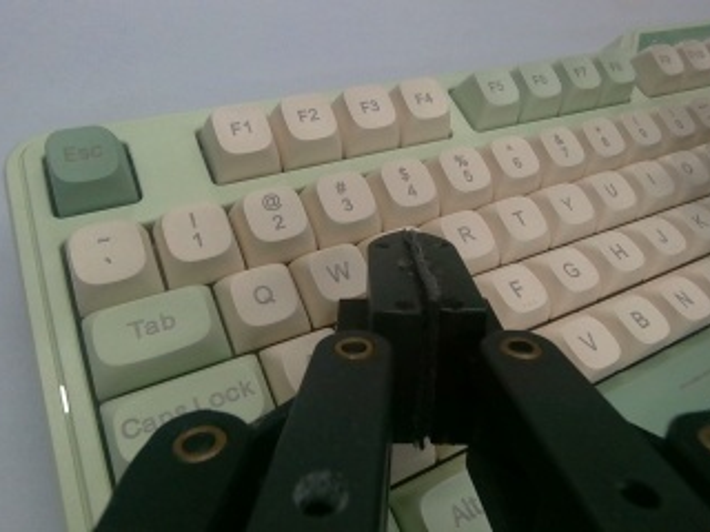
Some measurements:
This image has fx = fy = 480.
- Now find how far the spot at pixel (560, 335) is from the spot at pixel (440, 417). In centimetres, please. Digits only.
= 5.4
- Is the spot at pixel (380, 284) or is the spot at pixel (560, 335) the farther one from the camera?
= spot at pixel (560, 335)
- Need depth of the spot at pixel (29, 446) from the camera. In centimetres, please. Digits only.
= 11.0
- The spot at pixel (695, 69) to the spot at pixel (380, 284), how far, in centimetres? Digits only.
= 18.6
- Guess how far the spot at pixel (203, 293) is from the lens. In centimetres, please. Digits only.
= 10.4
